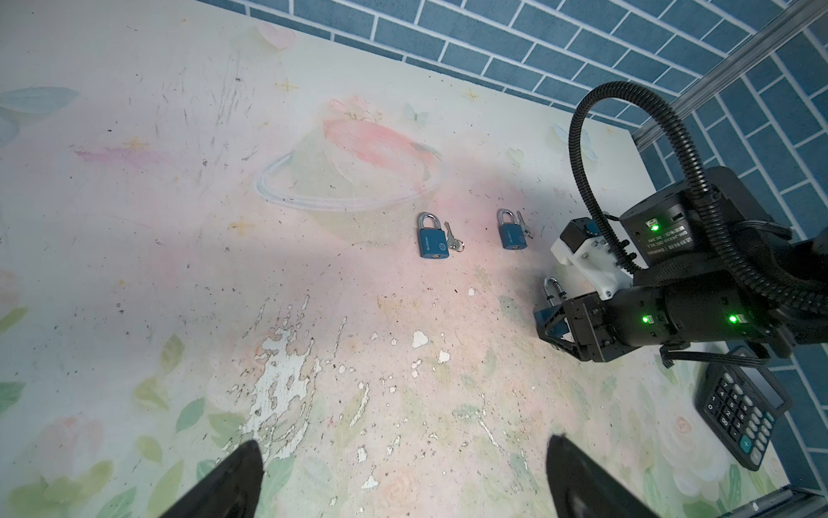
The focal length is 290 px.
For alignment with the small blue padlock at [432, 236], would you move the gripper left or right?
Right
Robot, how far forward along the gripper's pointing direction is the small blue padlock at [432, 236] from your fingertips?
30.7 cm
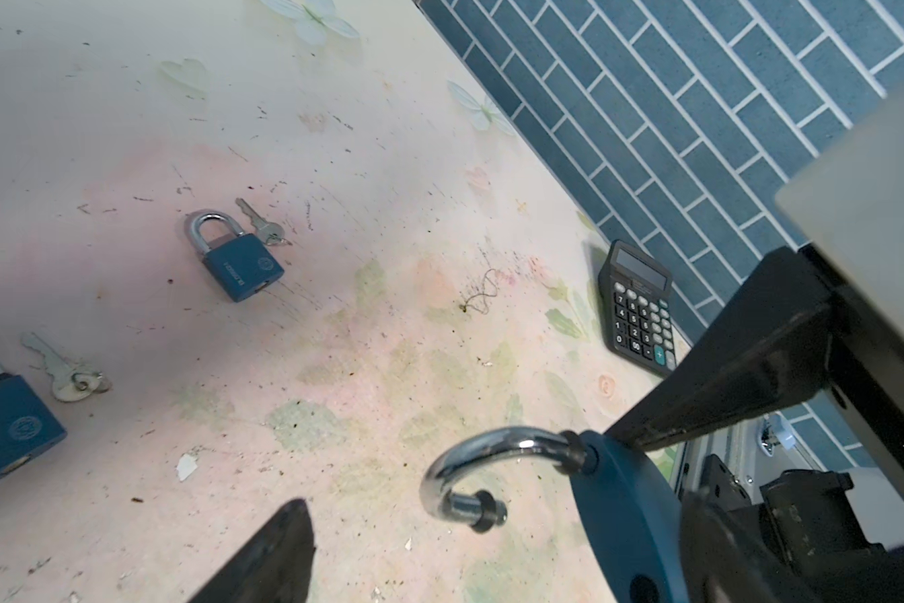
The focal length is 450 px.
For alignment with the key at [271, 231], would you move the gripper left or right?
Left
Robot, how far forward along the gripper's pointing direction is the small blue padlock at [239, 262] from your fingertips?
21.2 cm
